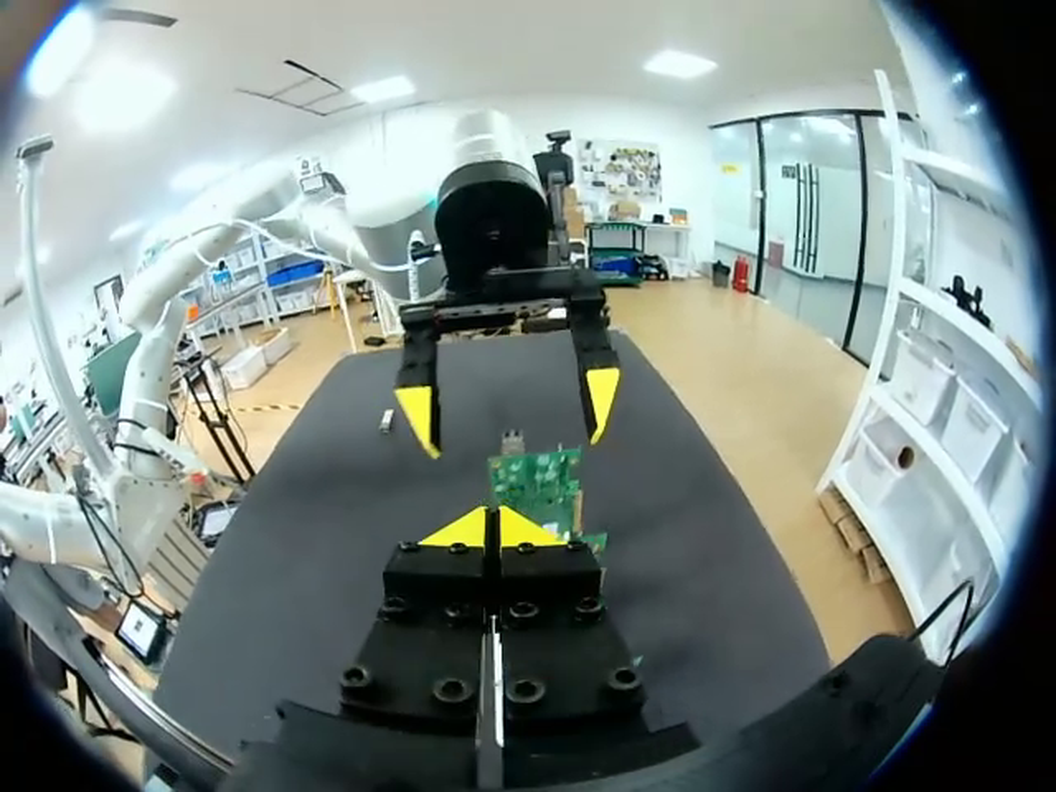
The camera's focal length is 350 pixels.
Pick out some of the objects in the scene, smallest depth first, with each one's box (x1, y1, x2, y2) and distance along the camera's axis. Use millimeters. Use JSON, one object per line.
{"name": "green circuit board", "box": [488, 449, 582, 540], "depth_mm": 253}
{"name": "white plastic bin", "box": [221, 346, 267, 389], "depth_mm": 2489}
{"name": "white plastic bin", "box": [261, 328, 292, 365], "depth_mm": 2941}
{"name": "black trash can", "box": [711, 261, 731, 287], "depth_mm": 3596}

